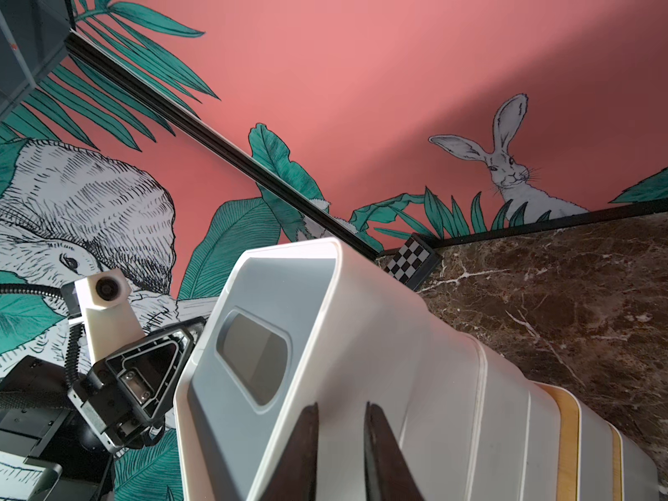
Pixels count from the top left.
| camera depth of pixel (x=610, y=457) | 24.3 cm |
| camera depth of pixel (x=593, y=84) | 37.0 cm |
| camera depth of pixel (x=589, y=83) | 37.0 cm |
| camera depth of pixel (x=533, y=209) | 58.4 cm |
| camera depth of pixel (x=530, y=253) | 57.9 cm |
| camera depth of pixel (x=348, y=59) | 46.9 cm |
